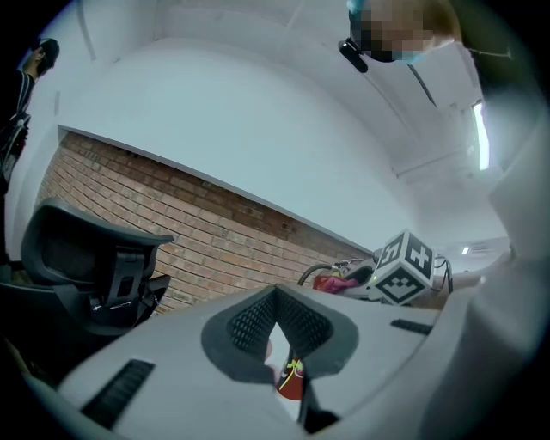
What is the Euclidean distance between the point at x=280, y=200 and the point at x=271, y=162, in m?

0.229 m or so.

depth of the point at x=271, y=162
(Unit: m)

About 0.706 m.

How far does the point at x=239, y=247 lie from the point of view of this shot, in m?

About 0.721 m from the camera.

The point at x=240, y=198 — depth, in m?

Roughly 0.762 m from the viewpoint.

